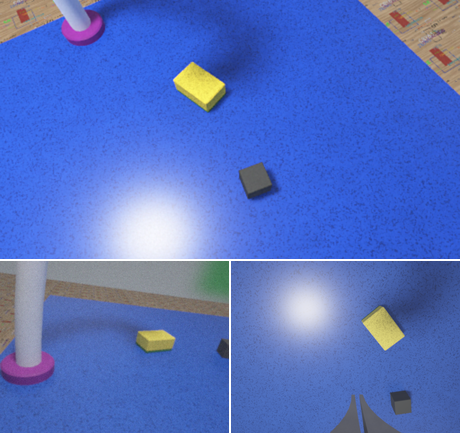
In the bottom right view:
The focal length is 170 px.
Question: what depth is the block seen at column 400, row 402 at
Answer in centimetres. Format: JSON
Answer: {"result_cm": 43.7}

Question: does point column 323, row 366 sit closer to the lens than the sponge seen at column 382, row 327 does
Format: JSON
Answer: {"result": false}

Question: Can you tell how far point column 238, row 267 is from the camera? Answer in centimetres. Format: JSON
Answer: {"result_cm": 36.3}

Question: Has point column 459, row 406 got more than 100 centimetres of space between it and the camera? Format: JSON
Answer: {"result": false}

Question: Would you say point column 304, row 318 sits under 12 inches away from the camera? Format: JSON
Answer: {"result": false}

